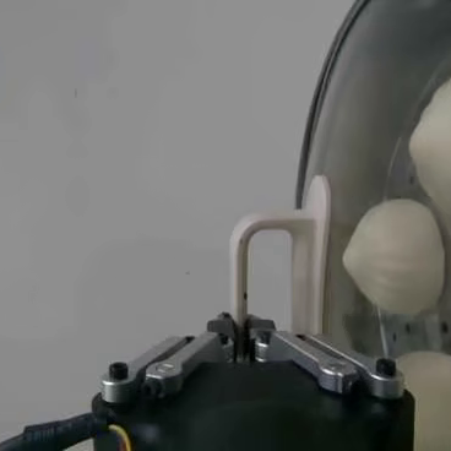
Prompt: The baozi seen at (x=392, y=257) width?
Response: About 6.3 cm

